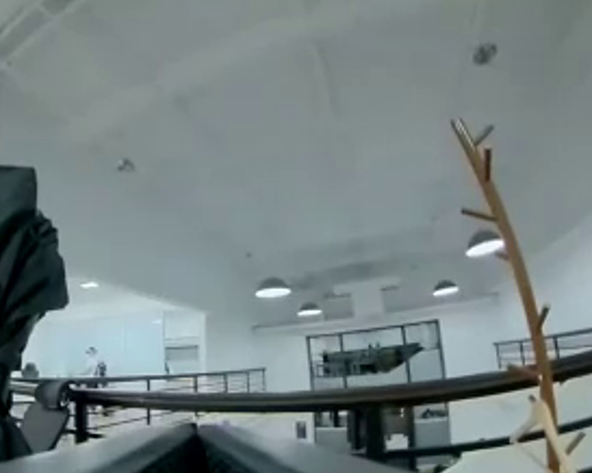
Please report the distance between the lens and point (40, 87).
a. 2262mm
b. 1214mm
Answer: a.
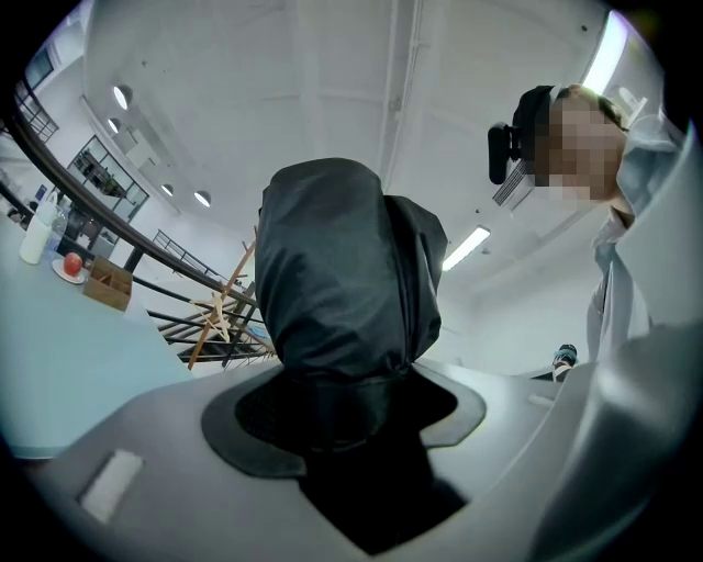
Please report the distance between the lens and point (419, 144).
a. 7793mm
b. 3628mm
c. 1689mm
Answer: c.
